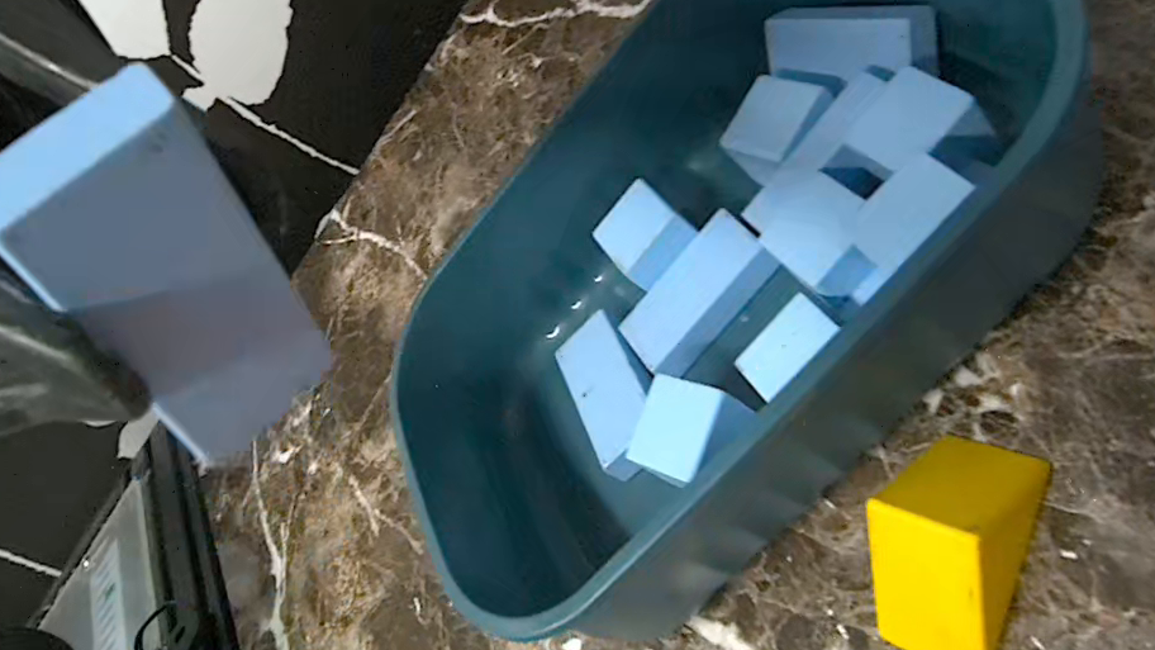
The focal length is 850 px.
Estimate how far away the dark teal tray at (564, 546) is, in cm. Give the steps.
Real span ≈ 16.5 cm
Edges: (575, 101), (896, 425)
Span in pixels = √((896 − 575)² + (425 − 101)²) = 456 px
Depth = focal length × real span ÷ span in pixels = 850 × 16.5 ÷ 456 = 30.8 cm
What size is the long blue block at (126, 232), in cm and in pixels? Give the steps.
Real span ≈ 5.6 cm
Edges: (45, 119), (266, 427)
Span in pixels = √((266 − 45)² + (427 − 119)²) = 379 px
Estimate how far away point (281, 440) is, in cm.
53.1
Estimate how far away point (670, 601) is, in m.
0.260
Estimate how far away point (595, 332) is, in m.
0.349
